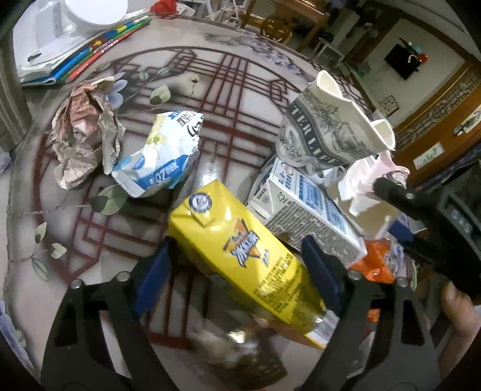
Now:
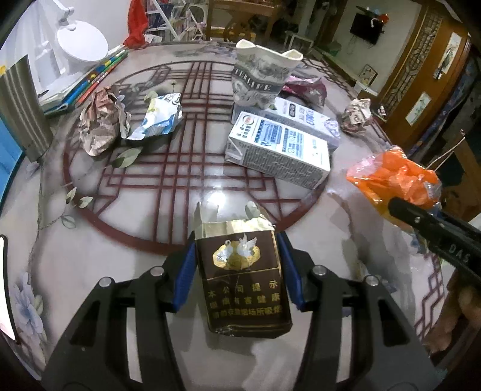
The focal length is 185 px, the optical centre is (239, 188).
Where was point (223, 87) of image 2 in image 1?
[258, 105]
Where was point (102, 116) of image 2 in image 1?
[78, 133]
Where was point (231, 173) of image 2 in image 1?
hidden
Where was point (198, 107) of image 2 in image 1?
[221, 132]
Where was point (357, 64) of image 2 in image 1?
[381, 92]
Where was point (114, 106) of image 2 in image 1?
[97, 120]
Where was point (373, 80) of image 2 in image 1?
[393, 113]
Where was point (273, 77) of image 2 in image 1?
[350, 155]
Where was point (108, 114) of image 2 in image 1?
[88, 134]
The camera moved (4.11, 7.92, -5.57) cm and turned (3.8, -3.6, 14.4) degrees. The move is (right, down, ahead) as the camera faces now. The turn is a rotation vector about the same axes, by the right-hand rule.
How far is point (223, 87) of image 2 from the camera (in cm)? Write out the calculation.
In image 1: (258, 105)
Lens distortion: too large to triangulate
Estimated depth ≈ 30.0 cm
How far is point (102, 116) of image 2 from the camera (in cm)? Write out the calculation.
In image 1: (78, 133)
Lens distortion: too large to triangulate
Estimated depth ≈ 15.5 cm
